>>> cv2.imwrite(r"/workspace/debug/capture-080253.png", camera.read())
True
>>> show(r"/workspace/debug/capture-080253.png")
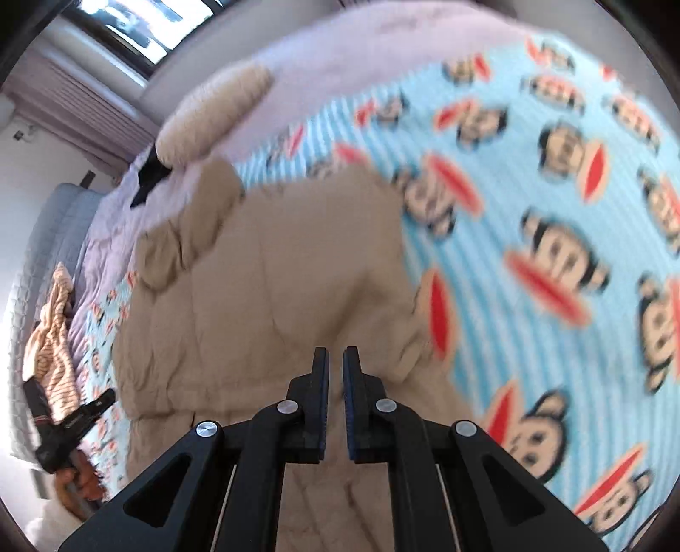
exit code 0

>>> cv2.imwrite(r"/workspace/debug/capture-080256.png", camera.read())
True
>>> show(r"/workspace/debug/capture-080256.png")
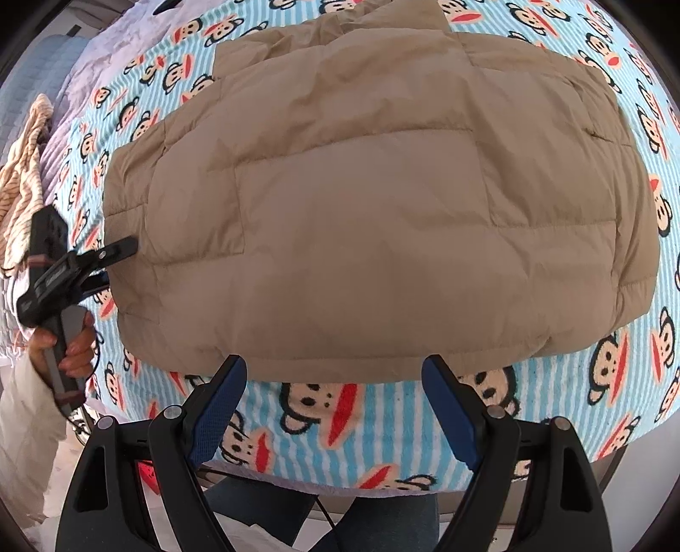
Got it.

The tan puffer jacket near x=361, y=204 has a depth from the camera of 13 cm.
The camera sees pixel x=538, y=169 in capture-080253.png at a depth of 15 cm.
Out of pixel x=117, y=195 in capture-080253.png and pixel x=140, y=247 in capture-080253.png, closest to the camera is pixel x=140, y=247 in capture-080253.png.
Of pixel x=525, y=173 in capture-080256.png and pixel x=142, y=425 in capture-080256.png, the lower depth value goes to pixel x=142, y=425 in capture-080256.png.
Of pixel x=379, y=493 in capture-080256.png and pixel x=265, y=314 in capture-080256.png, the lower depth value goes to pixel x=265, y=314 in capture-080256.png.
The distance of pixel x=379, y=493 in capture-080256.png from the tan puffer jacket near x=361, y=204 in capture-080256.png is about 25 cm.
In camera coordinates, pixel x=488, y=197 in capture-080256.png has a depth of 11 cm.
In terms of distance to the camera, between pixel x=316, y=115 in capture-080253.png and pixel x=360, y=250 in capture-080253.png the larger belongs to pixel x=316, y=115 in capture-080253.png.
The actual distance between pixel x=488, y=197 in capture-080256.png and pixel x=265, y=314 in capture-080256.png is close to 14 cm.
